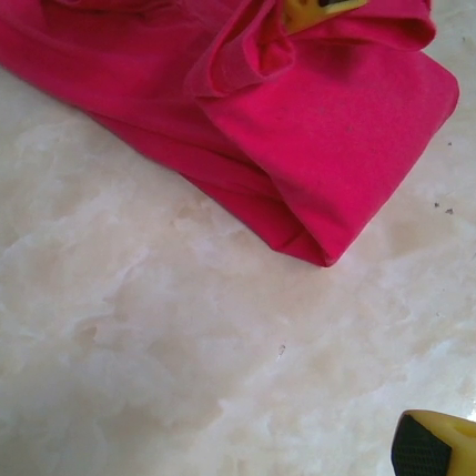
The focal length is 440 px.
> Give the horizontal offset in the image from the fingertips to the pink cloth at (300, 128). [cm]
6.1 centimetres right
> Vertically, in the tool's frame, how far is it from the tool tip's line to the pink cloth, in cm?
4.0 centimetres up
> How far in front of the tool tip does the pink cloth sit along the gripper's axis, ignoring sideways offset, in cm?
15.8 centimetres
